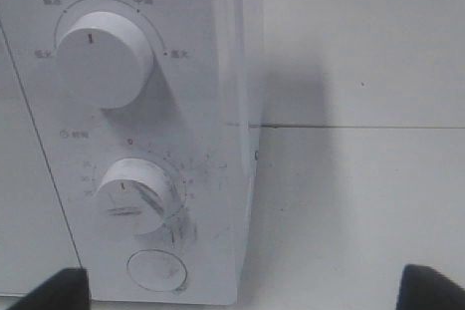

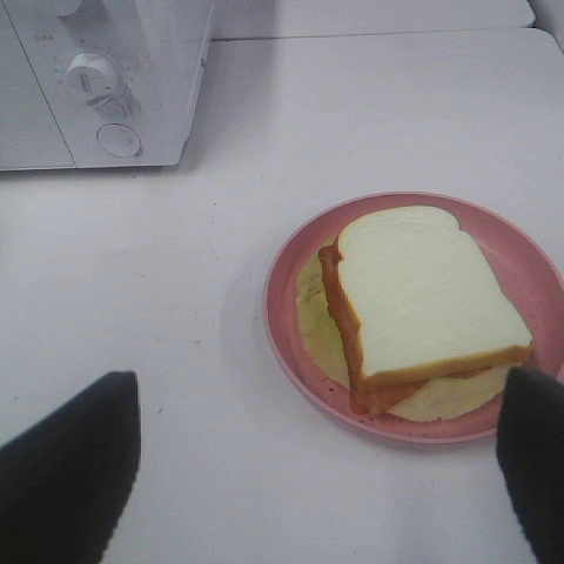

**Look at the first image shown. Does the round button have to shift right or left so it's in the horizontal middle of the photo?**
Right.

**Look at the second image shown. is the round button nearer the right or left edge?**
Left.

